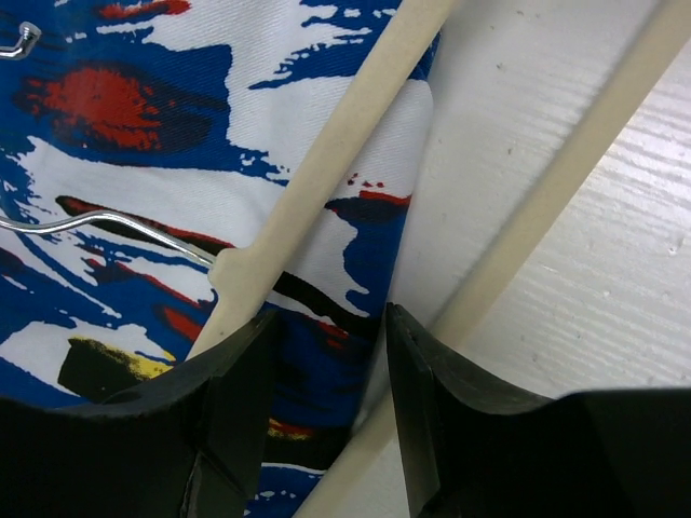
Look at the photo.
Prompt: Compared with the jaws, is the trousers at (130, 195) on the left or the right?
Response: Easy: left.

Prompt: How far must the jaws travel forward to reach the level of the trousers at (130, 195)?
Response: Looks like 48 millimeters.

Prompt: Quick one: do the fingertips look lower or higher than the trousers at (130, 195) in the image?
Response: The fingertips are lower in the image.

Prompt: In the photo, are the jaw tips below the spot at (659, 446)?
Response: No.

